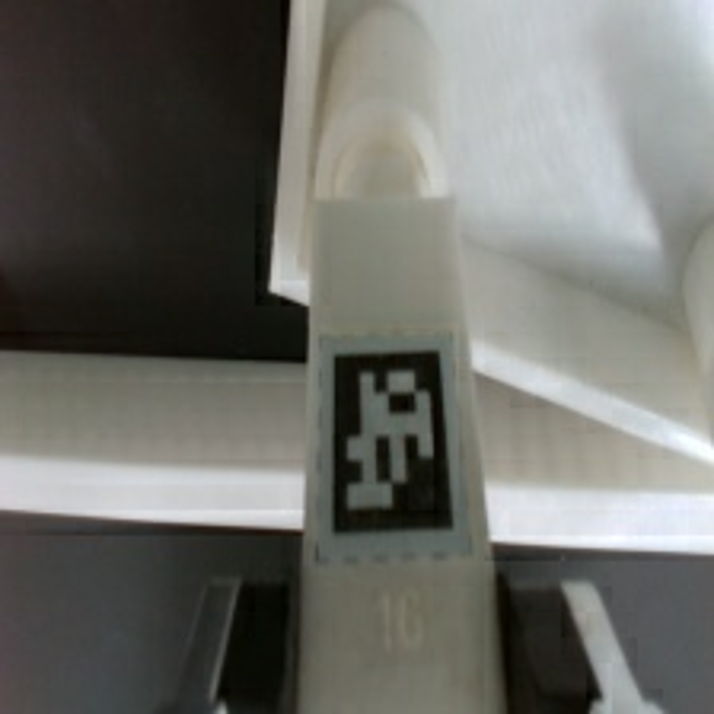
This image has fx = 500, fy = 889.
**Which is nearer in depth, the spot at pixel (14, 342) or the spot at pixel (262, 94)?**
the spot at pixel (262, 94)

**For this image, determine the depth of the spot at pixel (667, 215).**
15.3 cm

**What's the camera's distance to the spot at pixel (243, 81)?**
15.0 cm

**So how far away from us is the spot at pixel (581, 215) in this picture?**
15.6 cm

**please estimate depth for the spot at pixel (479, 215)**
15.9 cm

**How far off is the spot at pixel (629, 403) from whoever took this picture?**
15.1 cm

